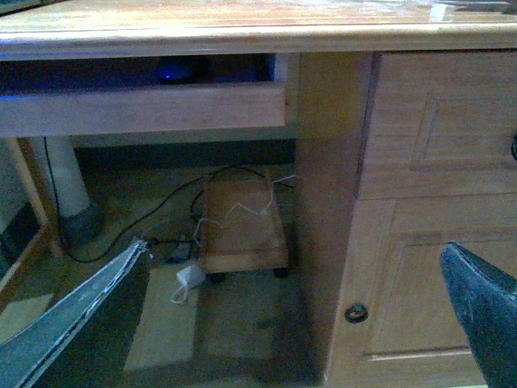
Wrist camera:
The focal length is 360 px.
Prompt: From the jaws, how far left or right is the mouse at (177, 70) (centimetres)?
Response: left: 10.2 centimetres

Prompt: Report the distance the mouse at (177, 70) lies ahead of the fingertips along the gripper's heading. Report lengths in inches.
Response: about 12.5 inches

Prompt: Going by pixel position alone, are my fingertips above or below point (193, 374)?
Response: above

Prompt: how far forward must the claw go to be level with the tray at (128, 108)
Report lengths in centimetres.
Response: about 29.2 centimetres

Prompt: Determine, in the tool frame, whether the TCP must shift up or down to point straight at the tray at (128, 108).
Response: down

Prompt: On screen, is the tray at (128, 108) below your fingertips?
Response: no

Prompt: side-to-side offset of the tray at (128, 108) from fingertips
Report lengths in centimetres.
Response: left: 15.3 centimetres

